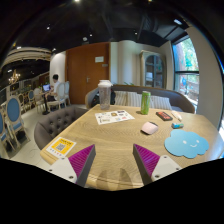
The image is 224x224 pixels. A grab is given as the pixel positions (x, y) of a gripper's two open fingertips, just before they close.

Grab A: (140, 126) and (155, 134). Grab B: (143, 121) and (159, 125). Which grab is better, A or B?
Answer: A

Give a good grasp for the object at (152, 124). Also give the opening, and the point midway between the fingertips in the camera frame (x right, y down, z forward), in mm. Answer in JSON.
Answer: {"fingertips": [[140, 127], [158, 132]], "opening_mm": 89, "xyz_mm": [172, 84, 375]}

